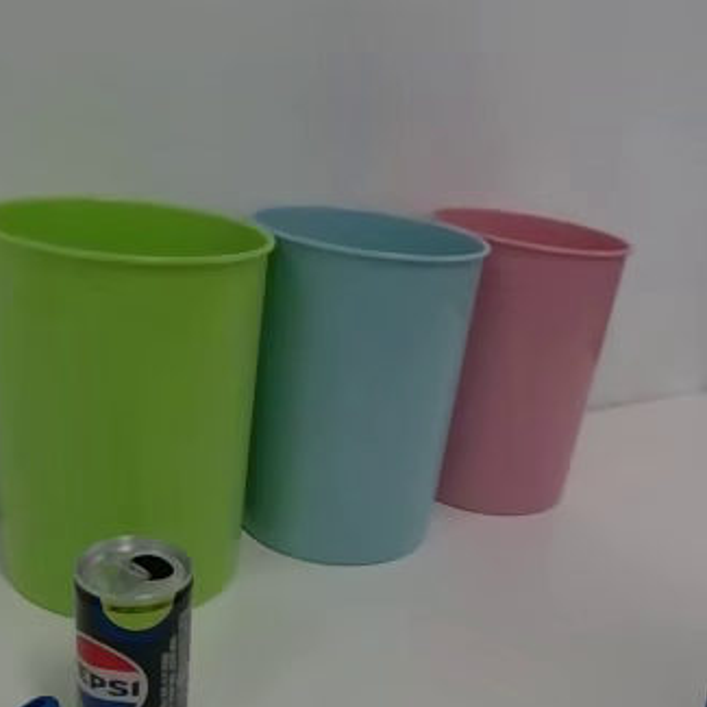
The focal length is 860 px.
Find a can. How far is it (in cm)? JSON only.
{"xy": [133, 655], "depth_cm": 37.9}
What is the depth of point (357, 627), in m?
0.543
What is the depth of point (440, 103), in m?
0.673
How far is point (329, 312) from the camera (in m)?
0.525
